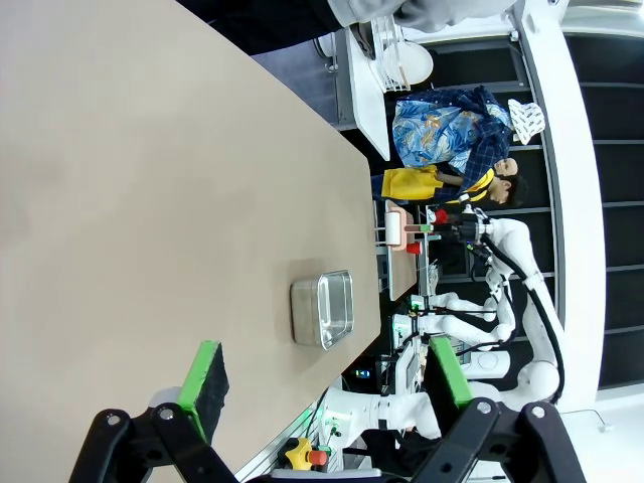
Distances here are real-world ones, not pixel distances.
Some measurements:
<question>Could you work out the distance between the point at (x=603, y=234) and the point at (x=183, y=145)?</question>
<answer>472.7 cm.</answer>
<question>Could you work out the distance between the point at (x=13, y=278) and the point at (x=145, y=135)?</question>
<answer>19.0 cm.</answer>
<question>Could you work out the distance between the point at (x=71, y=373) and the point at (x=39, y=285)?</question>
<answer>7.4 cm.</answer>
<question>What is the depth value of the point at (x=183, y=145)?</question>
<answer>37.4 cm.</answer>
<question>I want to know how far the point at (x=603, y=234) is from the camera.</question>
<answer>348.3 cm.</answer>
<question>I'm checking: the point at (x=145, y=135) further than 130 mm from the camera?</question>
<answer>Yes.</answer>
